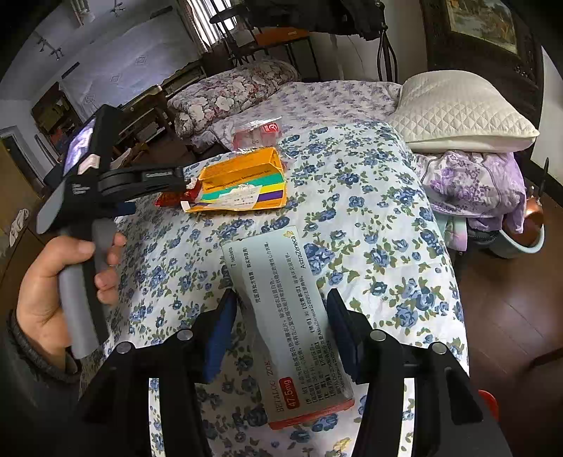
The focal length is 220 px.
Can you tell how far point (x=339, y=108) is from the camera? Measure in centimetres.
~75.1 cm

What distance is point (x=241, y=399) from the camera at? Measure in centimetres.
~11.3 cm

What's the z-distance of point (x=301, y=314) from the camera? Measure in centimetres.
~10.1 cm

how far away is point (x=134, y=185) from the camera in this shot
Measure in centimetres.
~14.6 cm

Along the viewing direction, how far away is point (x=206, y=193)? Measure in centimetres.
~24.5 cm

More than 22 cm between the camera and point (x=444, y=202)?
yes

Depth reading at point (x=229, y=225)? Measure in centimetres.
~21.4 cm

